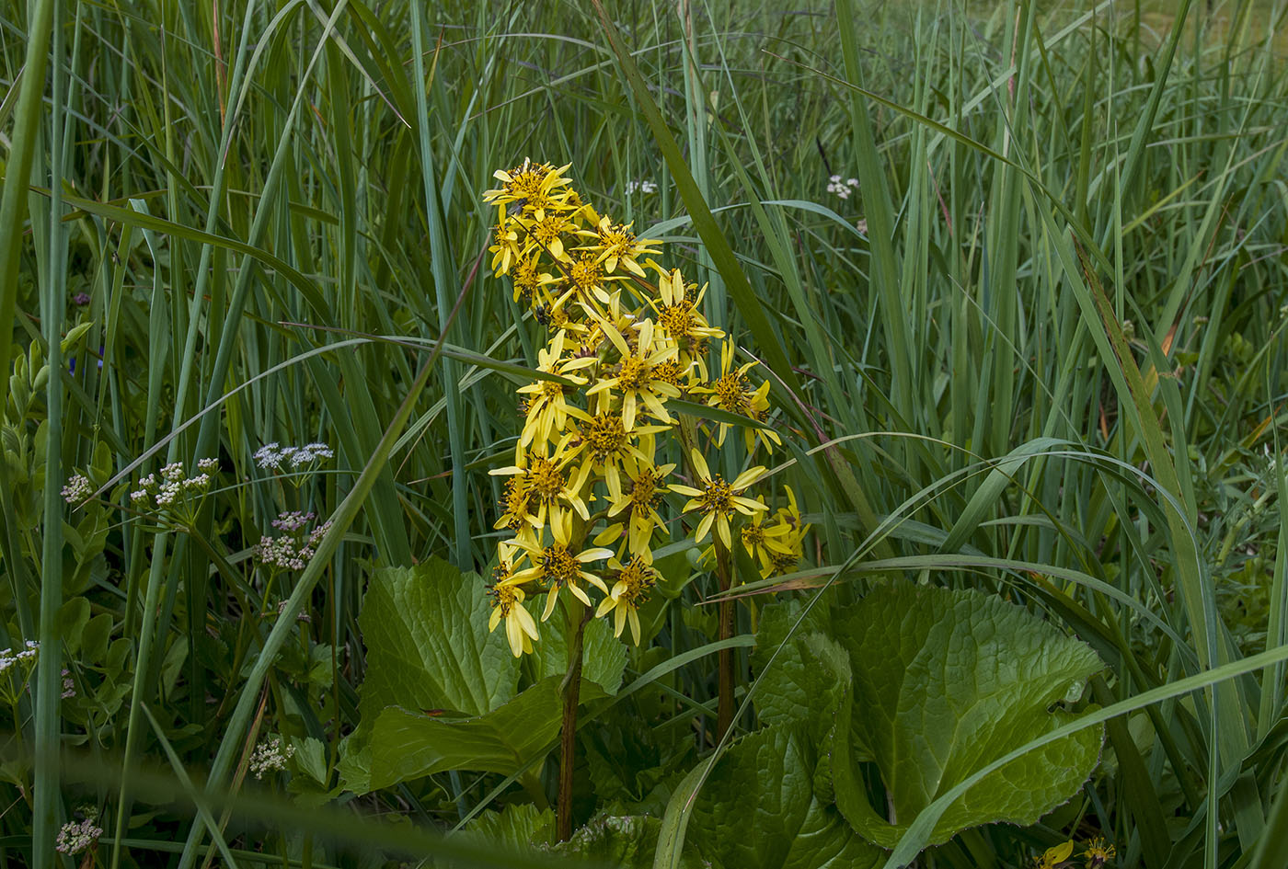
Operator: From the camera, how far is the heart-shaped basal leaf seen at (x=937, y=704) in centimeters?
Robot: 56.9 cm
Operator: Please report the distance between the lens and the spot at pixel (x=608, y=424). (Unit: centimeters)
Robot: 51.3 cm
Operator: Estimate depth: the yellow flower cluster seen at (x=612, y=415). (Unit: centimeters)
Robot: 51.9 cm
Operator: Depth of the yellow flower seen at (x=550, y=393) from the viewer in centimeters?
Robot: 52.2 cm
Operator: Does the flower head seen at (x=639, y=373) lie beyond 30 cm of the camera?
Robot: yes
